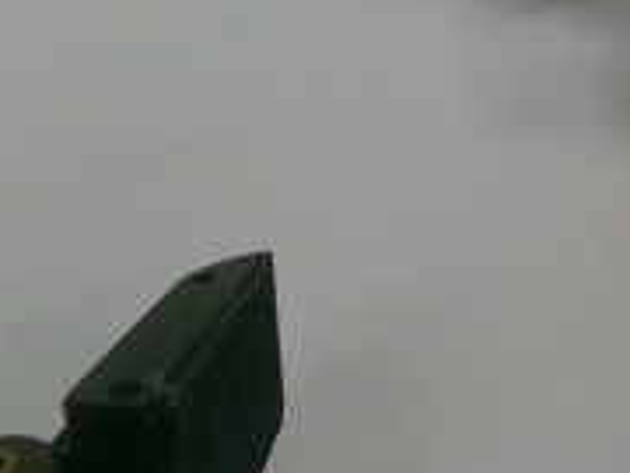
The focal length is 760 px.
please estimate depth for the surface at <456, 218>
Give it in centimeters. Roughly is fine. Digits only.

21

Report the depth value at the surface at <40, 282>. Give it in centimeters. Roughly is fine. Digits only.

17

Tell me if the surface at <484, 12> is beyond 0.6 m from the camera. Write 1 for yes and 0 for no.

0

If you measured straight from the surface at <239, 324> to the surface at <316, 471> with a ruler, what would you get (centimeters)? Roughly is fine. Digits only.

8

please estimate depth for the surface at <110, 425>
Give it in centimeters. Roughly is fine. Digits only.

7

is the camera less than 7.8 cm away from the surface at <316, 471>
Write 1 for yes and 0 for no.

0

